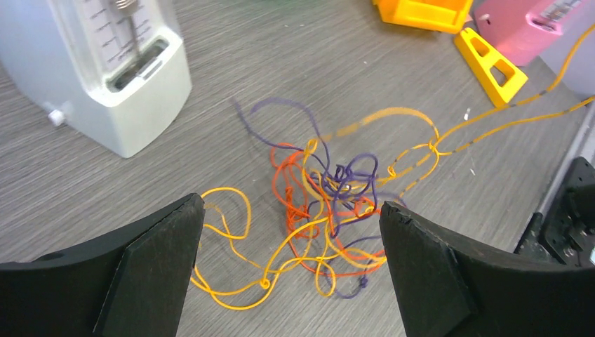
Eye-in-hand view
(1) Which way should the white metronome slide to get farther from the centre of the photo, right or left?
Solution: left
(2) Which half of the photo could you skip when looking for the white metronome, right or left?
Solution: right
